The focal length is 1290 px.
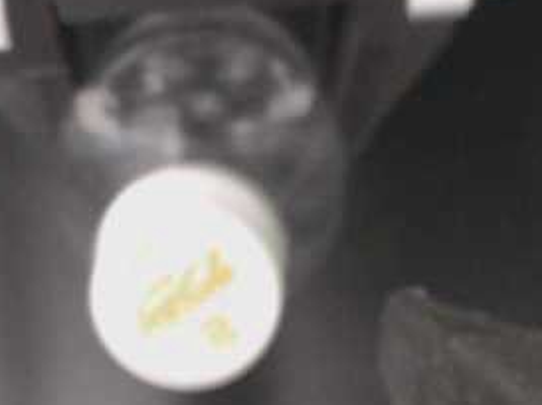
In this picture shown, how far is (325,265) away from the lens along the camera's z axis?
1.363ft

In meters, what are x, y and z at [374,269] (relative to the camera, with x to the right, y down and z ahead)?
(0.033, 0.022, 0.416)

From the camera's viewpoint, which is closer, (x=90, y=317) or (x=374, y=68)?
(x=374, y=68)

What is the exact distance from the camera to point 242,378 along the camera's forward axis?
424 millimetres

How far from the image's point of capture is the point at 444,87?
40.3cm

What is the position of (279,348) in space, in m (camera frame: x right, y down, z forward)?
(0.003, 0.048, 0.422)

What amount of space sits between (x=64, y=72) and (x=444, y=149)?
5.31 inches

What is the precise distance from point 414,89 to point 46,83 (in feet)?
0.41

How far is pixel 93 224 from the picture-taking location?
27.1cm

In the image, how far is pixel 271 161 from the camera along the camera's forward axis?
0.27 m

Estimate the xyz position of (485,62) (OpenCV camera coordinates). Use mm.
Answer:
(65, -42, 401)

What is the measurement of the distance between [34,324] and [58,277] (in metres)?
0.02

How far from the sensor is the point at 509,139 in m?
0.41

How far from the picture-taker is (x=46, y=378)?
16.63 inches

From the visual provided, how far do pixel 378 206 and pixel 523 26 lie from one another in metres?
0.07

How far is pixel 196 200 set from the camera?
0.21 m

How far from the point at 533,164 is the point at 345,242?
0.06 meters

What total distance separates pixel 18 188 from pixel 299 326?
101 millimetres

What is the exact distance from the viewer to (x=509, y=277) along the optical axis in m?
0.42
